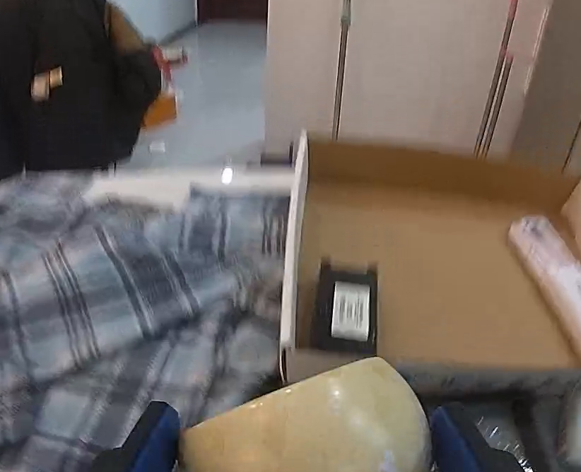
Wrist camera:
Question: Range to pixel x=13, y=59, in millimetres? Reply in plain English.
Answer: Pixel x=13, y=59 lies at roughly 999 millimetres from the camera.

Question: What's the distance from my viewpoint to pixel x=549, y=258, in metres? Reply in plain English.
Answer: From where the picture was taken, pixel x=549, y=258 is about 0.275 metres away.

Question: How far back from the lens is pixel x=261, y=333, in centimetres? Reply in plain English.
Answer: The distance from the camera to pixel x=261, y=333 is 23.3 centimetres.

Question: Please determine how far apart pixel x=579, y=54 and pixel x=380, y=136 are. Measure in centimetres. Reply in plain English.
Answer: A string stretched from pixel x=579, y=54 to pixel x=380, y=136 would measure 80.3 centimetres.

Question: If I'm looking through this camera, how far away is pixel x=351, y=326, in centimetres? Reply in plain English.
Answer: Seen from the camera, pixel x=351, y=326 lies at a depth of 21.9 centimetres.

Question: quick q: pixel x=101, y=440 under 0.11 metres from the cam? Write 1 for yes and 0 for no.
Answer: 0

